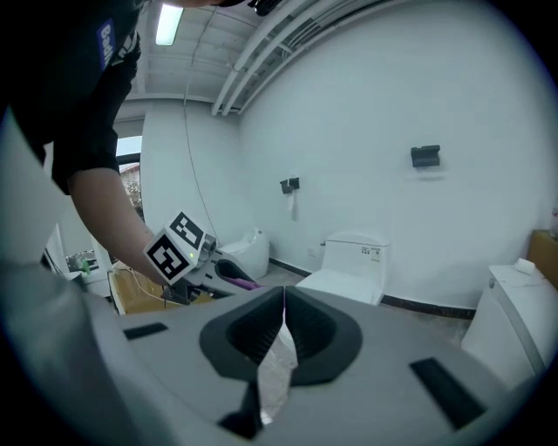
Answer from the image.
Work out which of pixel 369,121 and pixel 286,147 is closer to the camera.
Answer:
pixel 369,121
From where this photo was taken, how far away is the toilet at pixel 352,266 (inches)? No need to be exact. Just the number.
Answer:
27
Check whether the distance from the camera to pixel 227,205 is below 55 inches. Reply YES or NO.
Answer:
NO.
